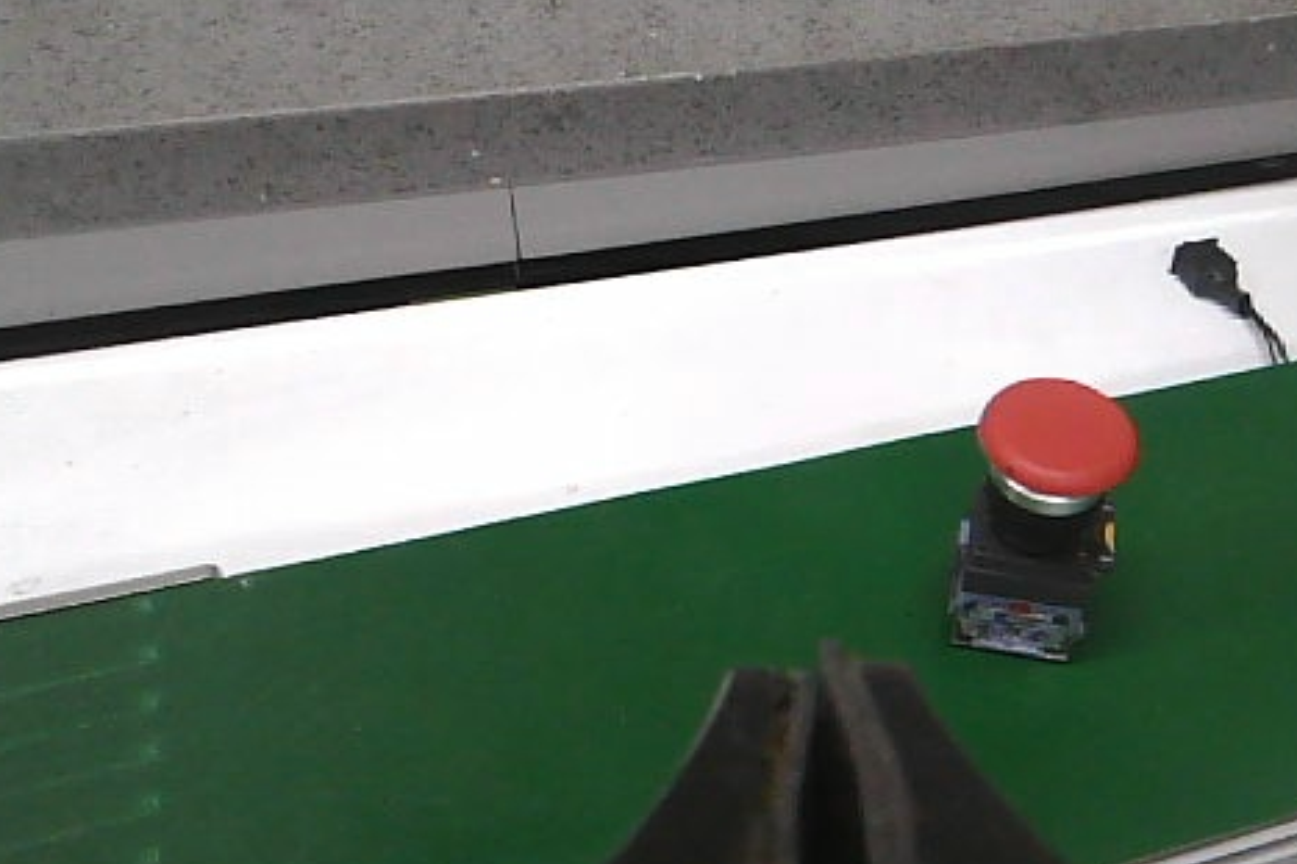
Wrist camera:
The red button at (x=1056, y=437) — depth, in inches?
12.6 inches.
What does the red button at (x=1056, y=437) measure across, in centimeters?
3.7 centimeters.
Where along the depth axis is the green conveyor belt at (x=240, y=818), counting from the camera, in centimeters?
32.7 centimeters.
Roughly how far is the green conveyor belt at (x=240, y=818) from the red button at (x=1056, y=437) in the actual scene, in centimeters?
21.4 centimeters.
